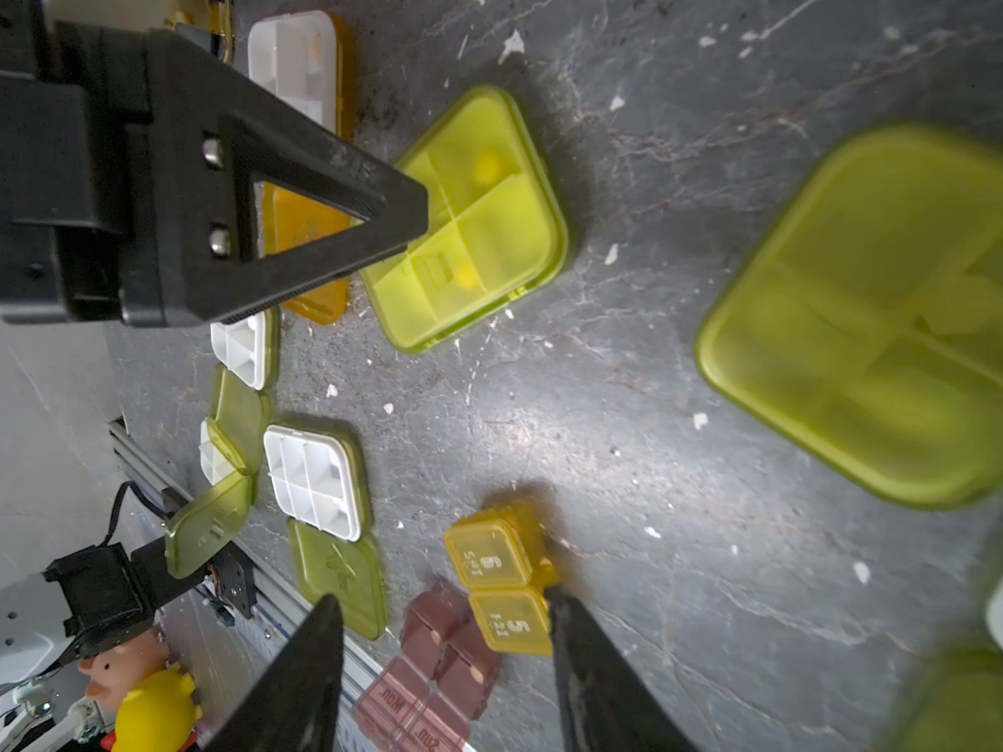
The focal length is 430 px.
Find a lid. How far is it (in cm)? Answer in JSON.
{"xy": [490, 250], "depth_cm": 16.3}
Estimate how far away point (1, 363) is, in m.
0.56
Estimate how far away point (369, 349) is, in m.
0.25
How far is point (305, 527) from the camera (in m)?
0.32
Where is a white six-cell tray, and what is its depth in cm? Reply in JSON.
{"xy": [307, 458], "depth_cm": 28.2}
